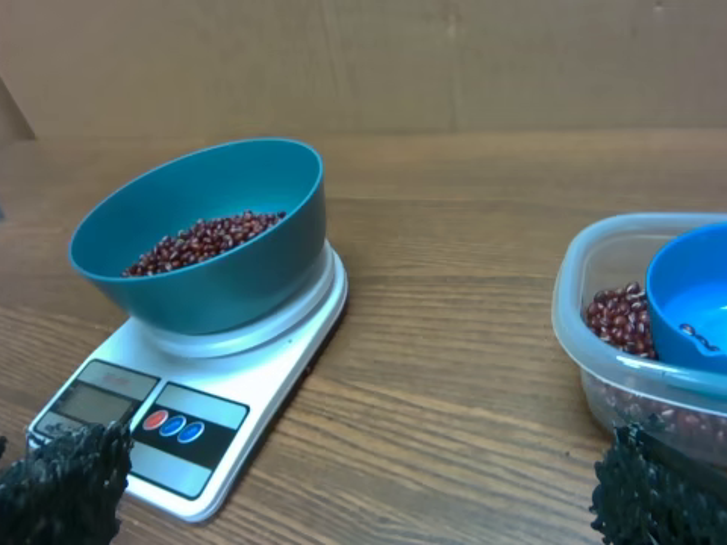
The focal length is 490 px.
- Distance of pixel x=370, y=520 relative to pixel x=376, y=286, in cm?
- The distance from pixel x=376, y=286 to pixel x=370, y=520 is 17.6 cm.
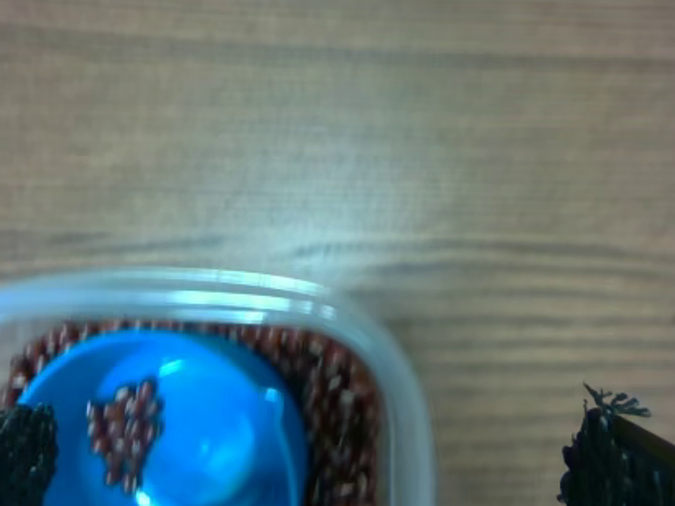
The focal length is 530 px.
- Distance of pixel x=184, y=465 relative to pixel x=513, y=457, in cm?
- The distance from pixel x=513, y=457 to pixel x=184, y=465 is 12.8 cm.
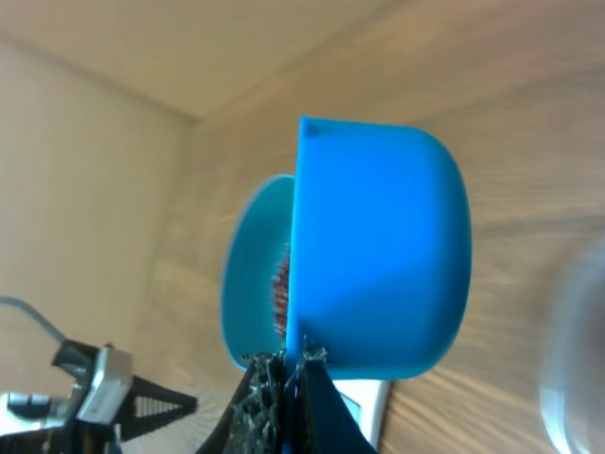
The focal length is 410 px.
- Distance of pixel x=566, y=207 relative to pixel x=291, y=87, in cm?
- The distance from pixel x=291, y=87 to pixel x=566, y=207 is 46.4 cm.
